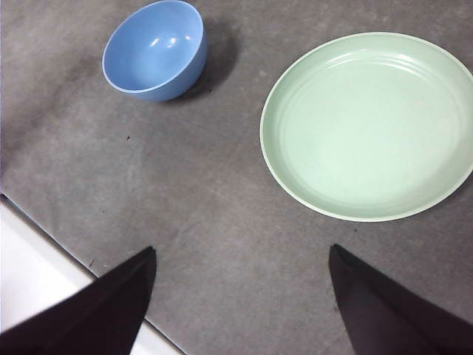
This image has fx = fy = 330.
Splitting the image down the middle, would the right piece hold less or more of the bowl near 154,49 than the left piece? less
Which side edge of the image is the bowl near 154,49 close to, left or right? left
